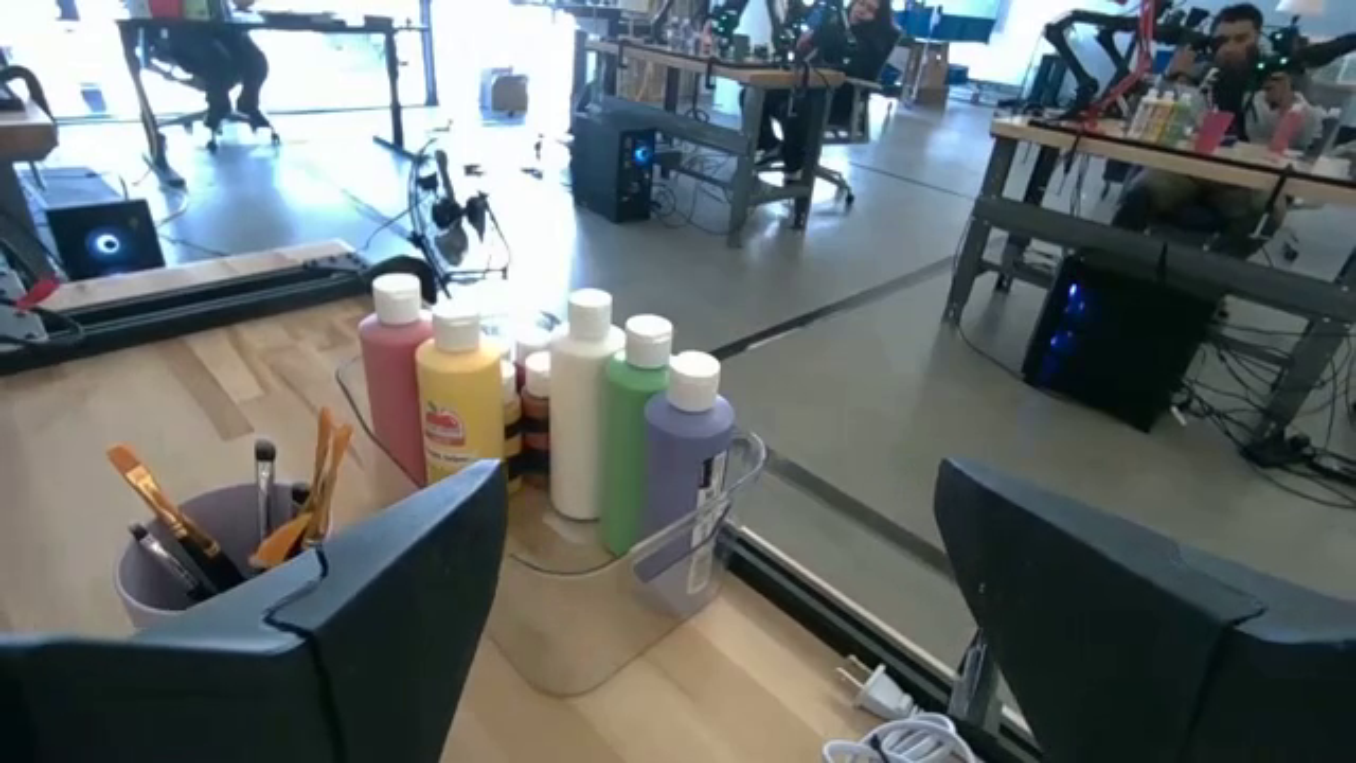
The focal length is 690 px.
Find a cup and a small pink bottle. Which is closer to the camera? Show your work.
Cup: at (223, 509), depth ≈ 30.6 cm
Small pink bottle: at (397, 327), depth ≈ 42.0 cm
Compare the depths: 30.6 < 42.0
Closer to the camera: cup
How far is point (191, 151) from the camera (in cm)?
391.0
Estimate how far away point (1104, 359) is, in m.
2.384
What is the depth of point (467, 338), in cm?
39.8
